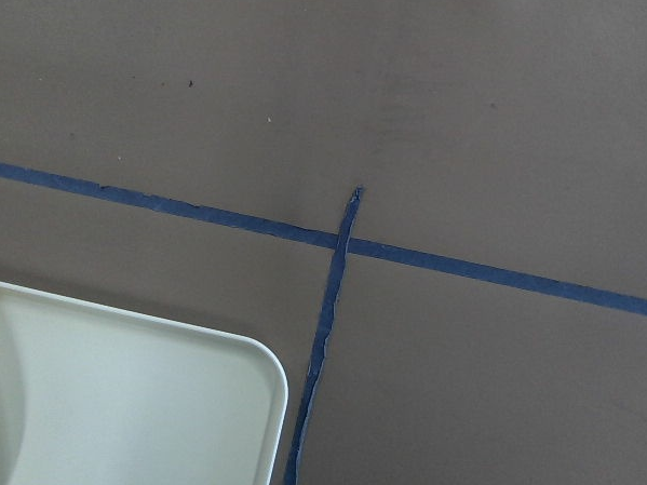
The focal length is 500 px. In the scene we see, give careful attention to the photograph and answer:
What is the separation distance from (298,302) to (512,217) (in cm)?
14.9

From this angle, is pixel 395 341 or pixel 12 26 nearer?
pixel 395 341

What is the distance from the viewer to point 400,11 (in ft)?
1.132

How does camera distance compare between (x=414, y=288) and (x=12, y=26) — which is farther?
(x=12, y=26)

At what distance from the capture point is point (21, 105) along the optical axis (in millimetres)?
350

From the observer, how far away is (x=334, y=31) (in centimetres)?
34.5

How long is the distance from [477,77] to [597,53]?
0.081m

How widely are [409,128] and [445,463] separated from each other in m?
0.215

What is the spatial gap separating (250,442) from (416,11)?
0.998ft

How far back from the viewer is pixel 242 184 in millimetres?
335

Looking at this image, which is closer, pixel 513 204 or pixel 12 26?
pixel 513 204

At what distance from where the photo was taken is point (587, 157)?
32.6 cm

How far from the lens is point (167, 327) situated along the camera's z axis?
1.057 feet

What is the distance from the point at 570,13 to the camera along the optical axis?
33.9 cm

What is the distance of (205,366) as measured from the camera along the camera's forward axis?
318 millimetres

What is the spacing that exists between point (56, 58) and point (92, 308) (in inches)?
6.99

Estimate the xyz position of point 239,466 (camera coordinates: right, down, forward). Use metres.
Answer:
(-0.052, 0.138, 0.309)

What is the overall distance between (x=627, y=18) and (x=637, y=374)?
23.4cm

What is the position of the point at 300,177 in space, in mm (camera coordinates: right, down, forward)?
(-15, -43, 334)

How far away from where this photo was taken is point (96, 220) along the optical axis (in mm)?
337

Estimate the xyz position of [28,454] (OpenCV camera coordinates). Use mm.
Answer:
(-187, 134, 317)

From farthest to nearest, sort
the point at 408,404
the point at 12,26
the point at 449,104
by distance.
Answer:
the point at 12,26 > the point at 449,104 > the point at 408,404

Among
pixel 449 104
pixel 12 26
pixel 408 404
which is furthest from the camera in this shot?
pixel 12 26
